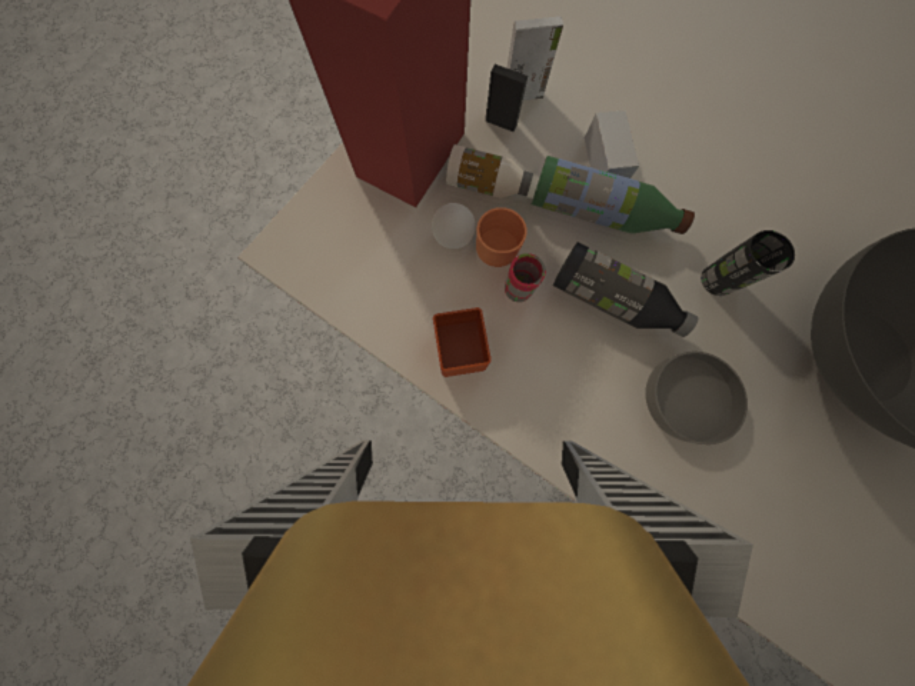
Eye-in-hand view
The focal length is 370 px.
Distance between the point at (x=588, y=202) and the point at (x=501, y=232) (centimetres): 11.5
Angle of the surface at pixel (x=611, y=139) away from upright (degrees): 89
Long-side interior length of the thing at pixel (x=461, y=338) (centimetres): 6.2
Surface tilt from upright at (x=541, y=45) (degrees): 0
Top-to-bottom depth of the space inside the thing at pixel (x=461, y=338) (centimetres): 5.1
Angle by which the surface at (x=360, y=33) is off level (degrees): 90
